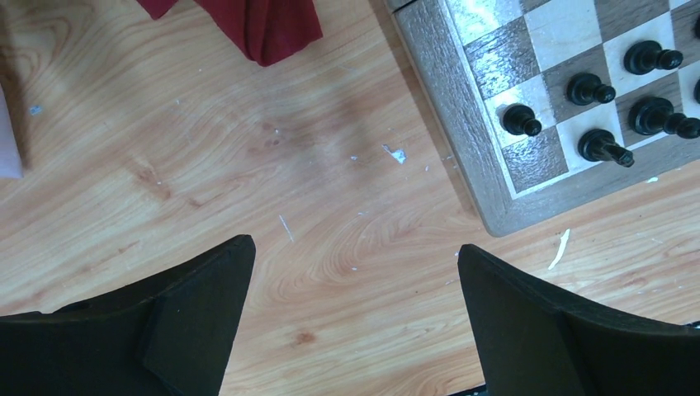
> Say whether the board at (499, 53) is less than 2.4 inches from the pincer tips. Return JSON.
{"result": false}
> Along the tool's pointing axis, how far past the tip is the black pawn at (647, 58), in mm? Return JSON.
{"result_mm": 80}
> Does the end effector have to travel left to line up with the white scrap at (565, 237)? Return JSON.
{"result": false}
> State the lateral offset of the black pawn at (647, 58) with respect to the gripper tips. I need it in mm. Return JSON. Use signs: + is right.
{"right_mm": 137}
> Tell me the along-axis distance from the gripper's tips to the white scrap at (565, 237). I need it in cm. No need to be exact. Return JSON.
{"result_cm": 6}
